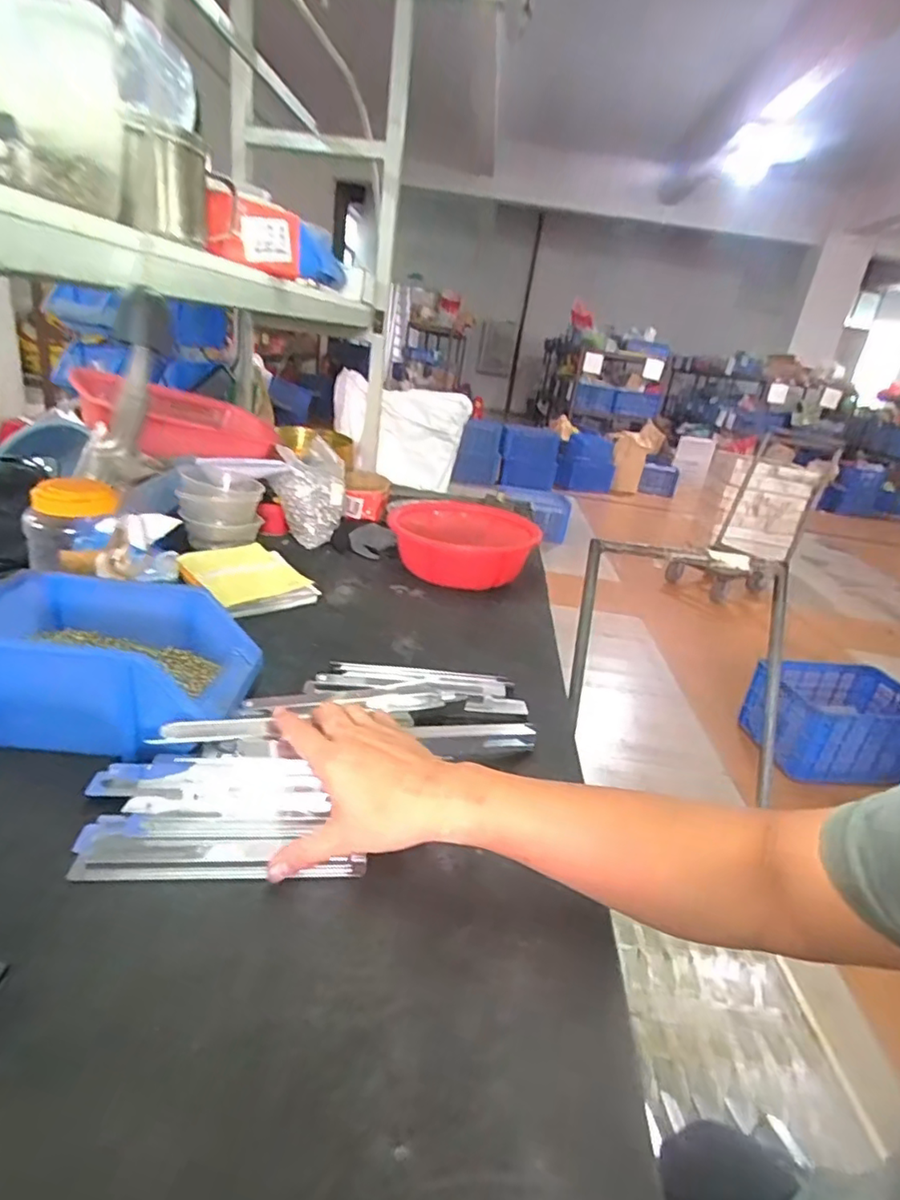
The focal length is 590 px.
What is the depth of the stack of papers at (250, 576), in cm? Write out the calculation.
Edge pixels: (179, 558), (321, 593)
True size ≈ 22.1 cm
Size in the image = √((321 − 179)² + (593 − 558)²) = 146 px
Distance from the camera = focal length × true size ÷ size in the image = 590 × 22.1 ÷ 146 = 89.3 cm
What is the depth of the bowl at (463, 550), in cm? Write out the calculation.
Edge pixels: (386, 521), (540, 544)
True size ≈ 27.9 cm
Size in the image = √((540 − 386)² + (544 − 521)²) = 156 px
Distance from the camera = focal length × true size ÷ size in the image = 590 × 27.9 ÷ 156 = 105.5 cm
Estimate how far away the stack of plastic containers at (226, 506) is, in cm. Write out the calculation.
Edge pixels: (176, 493), (264, 493)
True size ≈ 14.9 cm
Size in the image = 264 − 176 = 88 px
Distance from the camera = focal length × true size ÷ size in the image = 590 × 14.9 ÷ 88 = 99.9 cm
